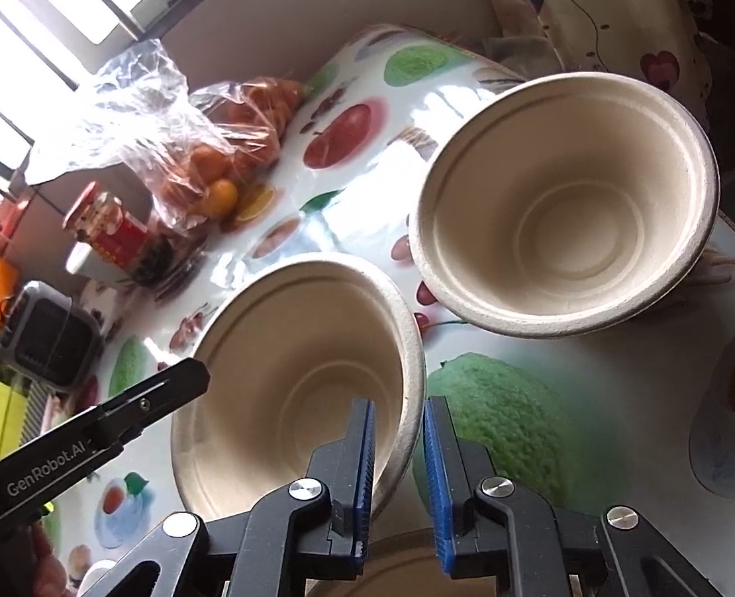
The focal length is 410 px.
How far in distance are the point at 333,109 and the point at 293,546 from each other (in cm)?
42.6

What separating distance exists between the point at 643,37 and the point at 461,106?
0.727ft

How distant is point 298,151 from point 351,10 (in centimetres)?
28.6

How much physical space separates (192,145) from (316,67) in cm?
26.4

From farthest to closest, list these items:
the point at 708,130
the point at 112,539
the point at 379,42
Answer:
the point at 379,42 → the point at 708,130 → the point at 112,539

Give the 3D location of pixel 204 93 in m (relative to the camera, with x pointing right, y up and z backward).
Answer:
(-0.193, 0.239, -0.409)

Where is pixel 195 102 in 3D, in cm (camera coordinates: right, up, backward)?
(-20.0, 22.4, -40.2)

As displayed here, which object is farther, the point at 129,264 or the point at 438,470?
the point at 129,264

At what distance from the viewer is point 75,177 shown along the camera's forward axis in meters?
0.576

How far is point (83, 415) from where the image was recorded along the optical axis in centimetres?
10.7

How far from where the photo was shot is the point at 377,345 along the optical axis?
0.589ft

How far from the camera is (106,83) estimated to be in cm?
36.7

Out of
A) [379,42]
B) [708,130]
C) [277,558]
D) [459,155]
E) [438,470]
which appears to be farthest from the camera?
[379,42]

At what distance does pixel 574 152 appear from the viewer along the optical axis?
0.174 metres

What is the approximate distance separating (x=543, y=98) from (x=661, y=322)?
0.387 ft

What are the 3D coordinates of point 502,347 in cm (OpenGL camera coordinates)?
(6.2, -2.2, -18.0)

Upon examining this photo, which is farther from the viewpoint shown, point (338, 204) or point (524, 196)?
point (338, 204)

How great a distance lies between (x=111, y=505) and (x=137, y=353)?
162 millimetres

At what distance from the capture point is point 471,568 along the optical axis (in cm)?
6.4

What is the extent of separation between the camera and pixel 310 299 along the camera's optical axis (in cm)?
18.8

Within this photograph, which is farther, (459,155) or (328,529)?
(459,155)

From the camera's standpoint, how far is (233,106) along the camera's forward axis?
39.9cm

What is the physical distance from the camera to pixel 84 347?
448mm
